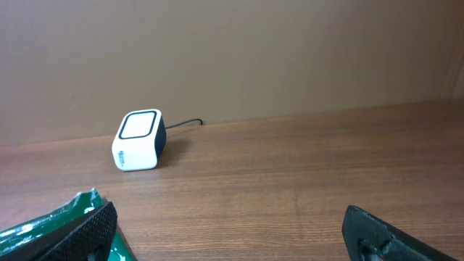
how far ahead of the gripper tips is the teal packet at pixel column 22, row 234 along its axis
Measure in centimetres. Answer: 16.6 centimetres
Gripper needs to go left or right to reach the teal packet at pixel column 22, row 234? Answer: Left
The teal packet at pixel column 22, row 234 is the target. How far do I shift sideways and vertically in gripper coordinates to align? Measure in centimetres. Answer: Left by 29.6 centimetres, then down by 20.2 centimetres
